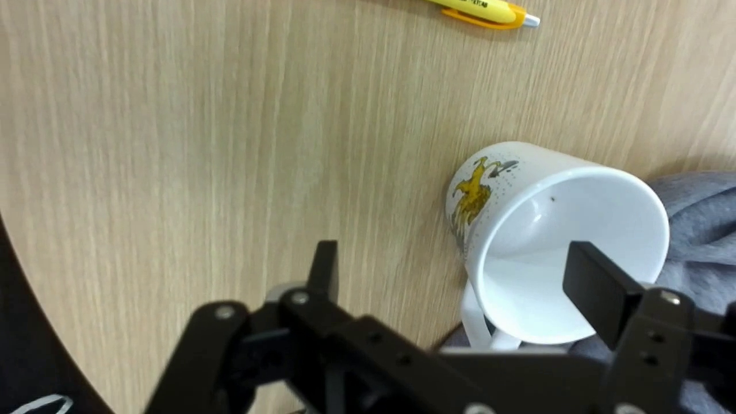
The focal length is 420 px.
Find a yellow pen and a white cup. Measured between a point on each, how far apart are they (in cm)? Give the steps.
Yellow pen: at (494, 18), depth: about 22.5 cm
White cup: at (525, 222), depth: about 27.9 cm
Gap across the image: about 11.6 cm
Depth gap = 27.9 - 22.5 = 5.4 cm
Distance = sqrt(gap across the image^2 + depth gap^2) = sqrt(11.6^2 + 5.4^2) = 12.8 cm
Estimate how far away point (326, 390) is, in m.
0.10
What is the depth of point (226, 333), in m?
0.10
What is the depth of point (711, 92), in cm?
26.9
